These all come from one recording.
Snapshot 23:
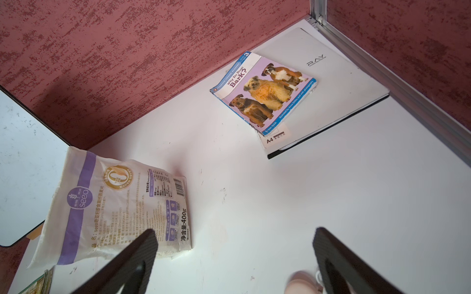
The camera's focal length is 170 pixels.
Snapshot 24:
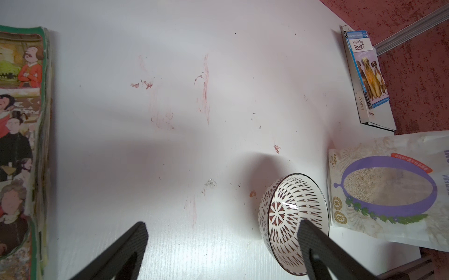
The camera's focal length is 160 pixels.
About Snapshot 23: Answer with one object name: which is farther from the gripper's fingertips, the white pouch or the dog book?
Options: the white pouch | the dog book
the dog book
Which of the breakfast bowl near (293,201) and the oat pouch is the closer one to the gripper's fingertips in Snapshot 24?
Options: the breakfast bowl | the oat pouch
the breakfast bowl
